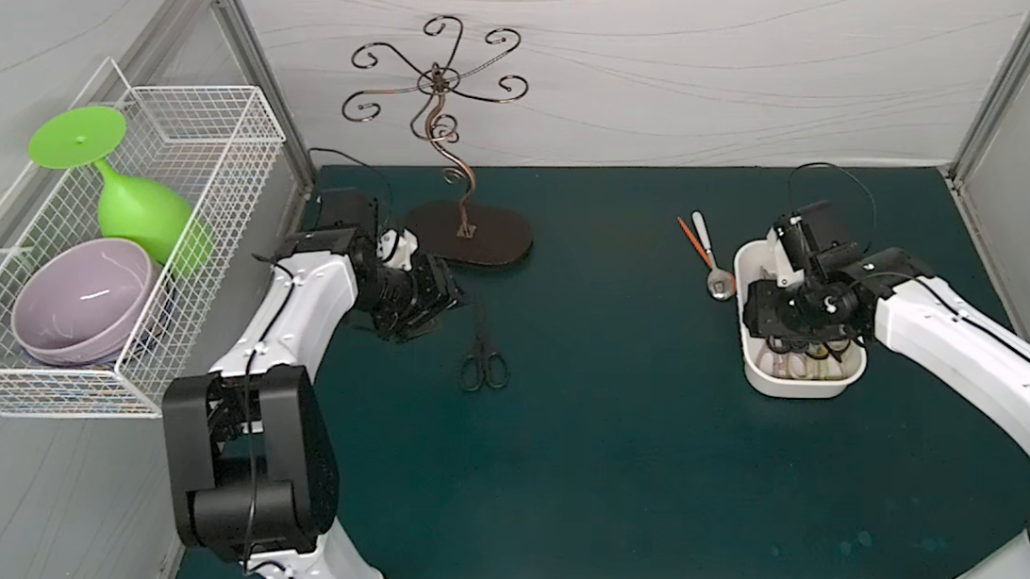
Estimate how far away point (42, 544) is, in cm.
68.3
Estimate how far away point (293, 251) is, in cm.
65.0
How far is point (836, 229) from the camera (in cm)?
69.6
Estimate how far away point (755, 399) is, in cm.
96.4
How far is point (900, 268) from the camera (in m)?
0.628
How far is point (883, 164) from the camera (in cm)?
128.4
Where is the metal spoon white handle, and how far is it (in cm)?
(722, 283), 108.1 cm
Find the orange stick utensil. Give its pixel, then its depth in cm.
(689, 234), 115.2 cm
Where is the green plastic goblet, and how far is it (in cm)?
(134, 212), 64.7 cm
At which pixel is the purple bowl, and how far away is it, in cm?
(76, 303), 62.9 cm
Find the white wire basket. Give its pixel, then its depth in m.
(103, 283), 0.645 m
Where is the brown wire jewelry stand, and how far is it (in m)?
(489, 238), 1.144 m
